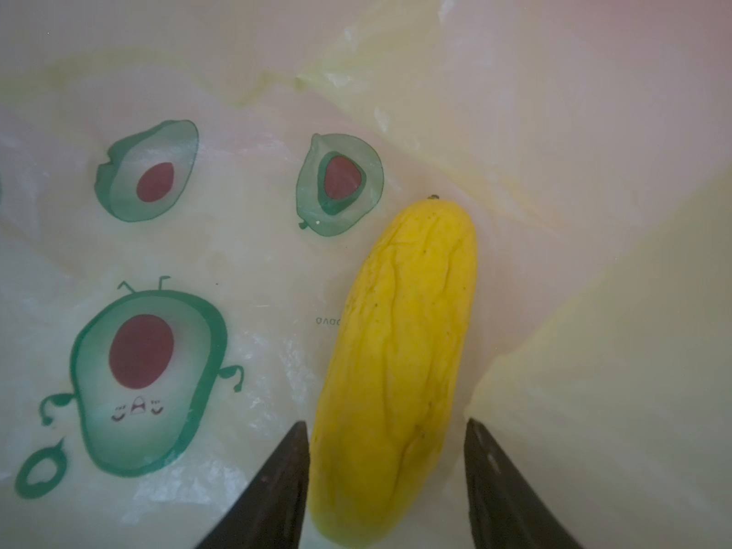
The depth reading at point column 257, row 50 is 18.0cm.
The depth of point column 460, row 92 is 18.3cm.
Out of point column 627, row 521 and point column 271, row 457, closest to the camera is point column 271, row 457.
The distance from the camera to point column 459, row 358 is 11.6cm.
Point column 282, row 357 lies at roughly 14.0cm from the camera.
